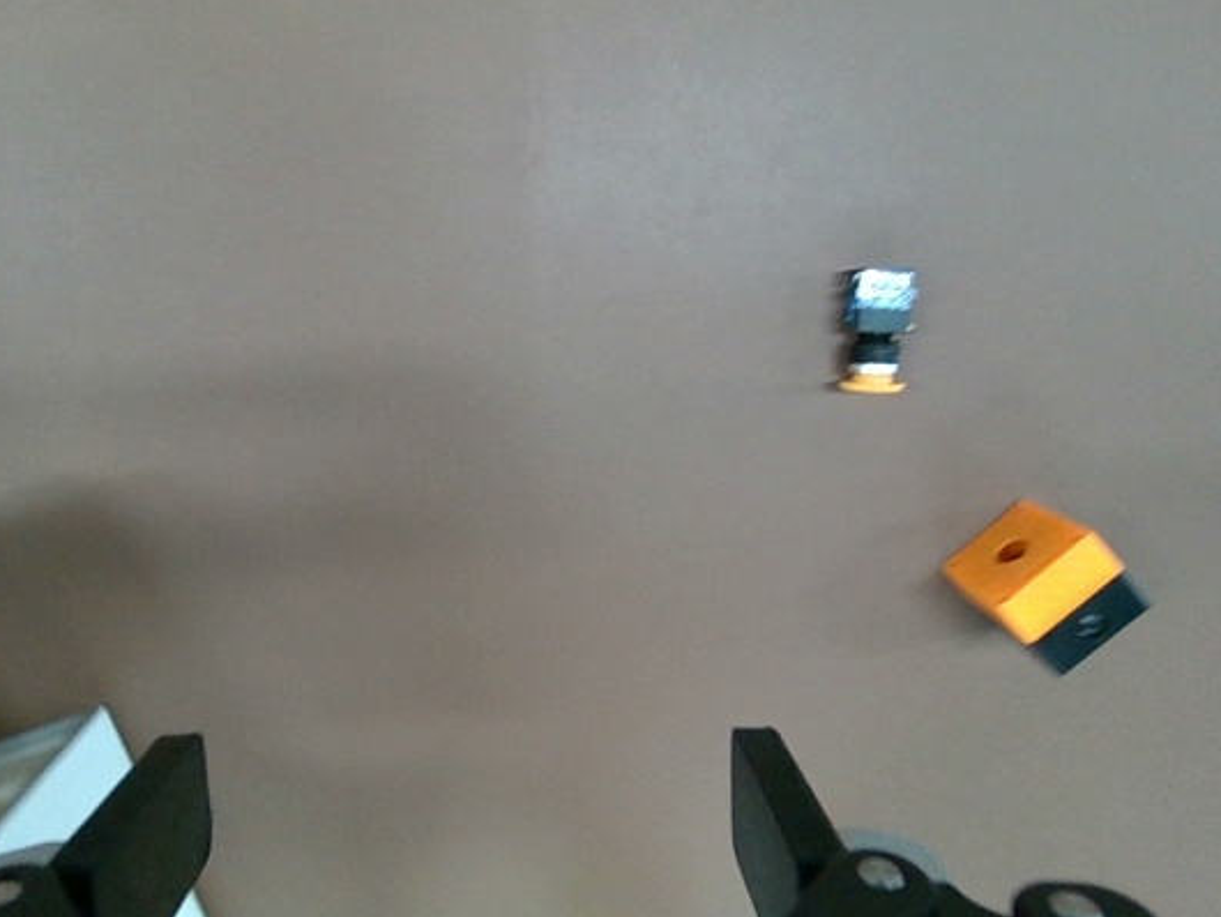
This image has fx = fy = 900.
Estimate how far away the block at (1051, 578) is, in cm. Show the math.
Physical size ≈ 7.6 cm
Opposite edges: (1004, 626), (1095, 535)
Size in pixels = √((1095 − 1004)² + (626 − 535)²) = 129 px
Distance = focal length × physical size / size in pixels = 900 × 7.6 / 129 = 53.0 cm
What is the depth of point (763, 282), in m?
0.567
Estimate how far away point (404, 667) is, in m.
0.613
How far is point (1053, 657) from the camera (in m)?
0.544
